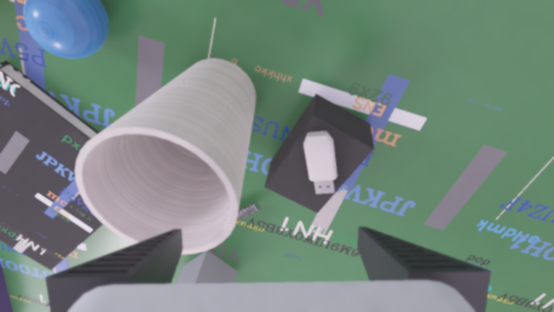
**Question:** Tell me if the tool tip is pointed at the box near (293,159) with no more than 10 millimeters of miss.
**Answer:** No

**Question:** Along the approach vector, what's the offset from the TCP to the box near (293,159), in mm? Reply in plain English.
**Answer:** Projected onto the approach axis, the distance from the fingertips to the box near (293,159) comes to 72 millimeters.

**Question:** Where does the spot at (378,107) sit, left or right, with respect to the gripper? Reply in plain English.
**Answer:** For alignment with the spot at (378,107), the direction of travel is right.

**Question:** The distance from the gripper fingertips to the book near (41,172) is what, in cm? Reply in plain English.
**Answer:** From the end effector fingertips to the book near (41,172) it is 23.6 centimeters.

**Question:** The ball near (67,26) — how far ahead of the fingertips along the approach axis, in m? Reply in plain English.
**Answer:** Measured along the approach axis, the fingertips are short of the ball near (67,26) by 0.051 meters.

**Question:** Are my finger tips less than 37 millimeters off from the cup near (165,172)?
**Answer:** No

